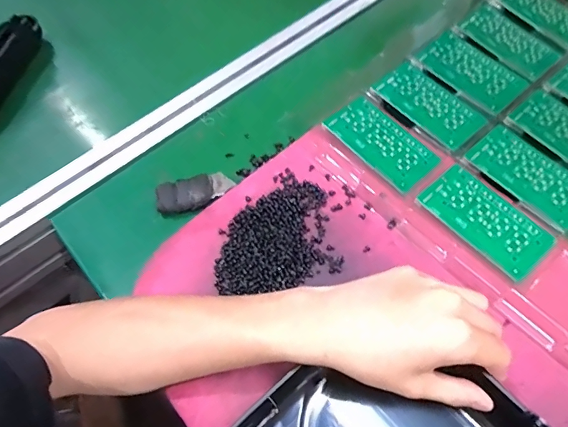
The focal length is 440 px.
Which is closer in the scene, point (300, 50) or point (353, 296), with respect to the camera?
point (353, 296)

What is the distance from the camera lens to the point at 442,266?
375 millimetres

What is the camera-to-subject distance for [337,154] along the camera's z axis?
0.429 meters

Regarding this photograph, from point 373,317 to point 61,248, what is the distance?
0.350 m

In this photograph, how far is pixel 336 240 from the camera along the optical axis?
390mm

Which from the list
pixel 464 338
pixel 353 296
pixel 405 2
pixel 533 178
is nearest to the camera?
pixel 464 338

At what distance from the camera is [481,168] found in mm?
415

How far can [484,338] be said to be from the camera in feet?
0.871

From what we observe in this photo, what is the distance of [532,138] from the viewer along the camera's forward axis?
435mm

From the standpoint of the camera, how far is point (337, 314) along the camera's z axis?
0.917ft

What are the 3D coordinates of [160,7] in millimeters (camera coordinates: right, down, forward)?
(-376, -623, 1365)

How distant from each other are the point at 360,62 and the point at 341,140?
0.105m

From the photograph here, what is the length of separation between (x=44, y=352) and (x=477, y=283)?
0.335 meters

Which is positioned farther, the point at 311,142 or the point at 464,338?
the point at 311,142

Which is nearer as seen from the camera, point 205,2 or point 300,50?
point 300,50

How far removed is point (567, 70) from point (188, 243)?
429 mm

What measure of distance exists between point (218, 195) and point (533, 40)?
0.386 meters

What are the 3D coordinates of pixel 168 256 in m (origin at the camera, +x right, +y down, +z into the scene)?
(-0.101, 0.037, 0.380)

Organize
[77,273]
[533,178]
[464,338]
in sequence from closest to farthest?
1. [464,338]
2. [533,178]
3. [77,273]

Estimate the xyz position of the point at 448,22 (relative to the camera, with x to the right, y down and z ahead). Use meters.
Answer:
(0.186, -0.215, 0.520)

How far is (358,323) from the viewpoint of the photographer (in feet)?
0.896

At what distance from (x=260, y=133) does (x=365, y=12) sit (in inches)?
8.70

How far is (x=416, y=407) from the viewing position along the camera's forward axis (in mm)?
319
